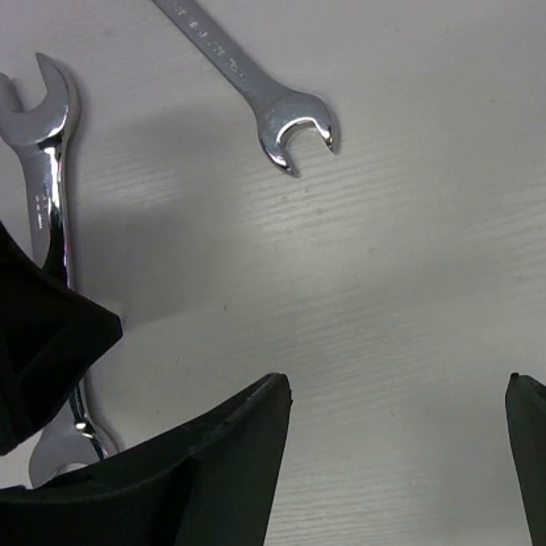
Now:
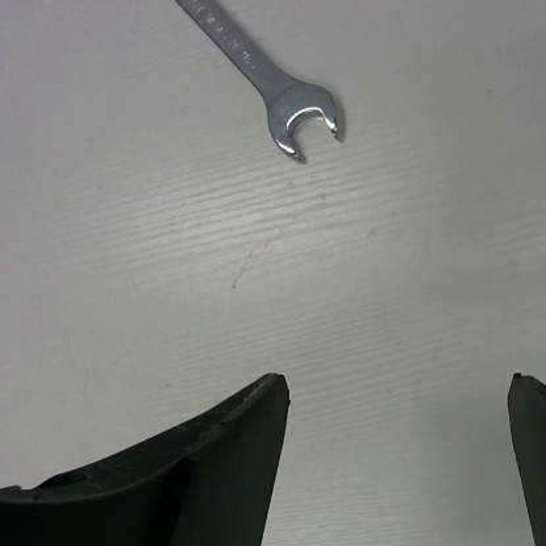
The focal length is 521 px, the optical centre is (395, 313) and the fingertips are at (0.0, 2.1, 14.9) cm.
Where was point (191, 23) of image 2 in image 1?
[173, 28]
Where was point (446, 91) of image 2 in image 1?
[446, 99]
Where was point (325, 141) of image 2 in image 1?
[319, 153]
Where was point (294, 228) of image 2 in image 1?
[288, 245]
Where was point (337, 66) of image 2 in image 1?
[330, 72]
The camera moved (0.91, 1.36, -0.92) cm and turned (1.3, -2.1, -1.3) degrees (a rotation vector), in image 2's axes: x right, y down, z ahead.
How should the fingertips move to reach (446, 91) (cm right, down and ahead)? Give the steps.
Match in image 1: (446, 99)
Lens distortion: small
Corrected for the turn = (446, 99) rotated by (-1.3, 2.1, 1.3) degrees = (470, 113)
Parallax in x = 470 - 446 = 24 px
Pixels from centre = 470 - 395 = 75 px
Depth = (focal length * move right - pixels from centre * move ahead) / parallax = (521 * 0.91 - 75 * (-0.92)) / 24 = (474.11 - (-69)) / 24 = 543.11 / 24 = 22.6 cm
Right of the camera = (x - centre x) * depth / focal length = (446 - 395) * 22.6 / 521 = 2.2 cm
Down from the camera = (y - centre y) * depth / focal length = (91 - 313) * 22.6 / 521 = -9.6 cm
Offset = (right, down, depth) - fingertips = (2.2, -9.6, 22.6) - (0.0, 2.1, 14.9) = (2.2, -11.7, 7.7) cm
Is that point where the fingertips would close? no
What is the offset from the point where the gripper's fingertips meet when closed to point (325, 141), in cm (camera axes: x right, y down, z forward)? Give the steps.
Match in image 1: (319, 153)
Lens distortion: small
Corrected for the turn = (319, 153) rotated by (-1.3, 2.1, 1.3) degrees = (342, 165)
Parallax in y = 165 - 141 = 24 px
Pixels from centre = 165 - 313 = -148 px
Depth = (focal length * move down - pixels from centre * move ahead) / parallax = (521 * 1.36 - (-148) * (-0.92)) / 24 = (708.56 - 136.16) / 24 = 572.4 / 24 = 23.8 cm
Right of the camera = (x - centre x) * depth / focal length = (325 - 395) * 23.8 / 521 = -3.2 cm
Down from the camera = (y - centre y) * depth / focal length = (141 - 313) * 23.8 / 521 = -7.9 cm
Offset = (right, down, depth) - fingertips = (-3.2, -7.9, 23.8) - (0.0, 2.1, 14.9) = (-3.2, -10.0, 8.9) cm
Is that point where the fingertips would close? no
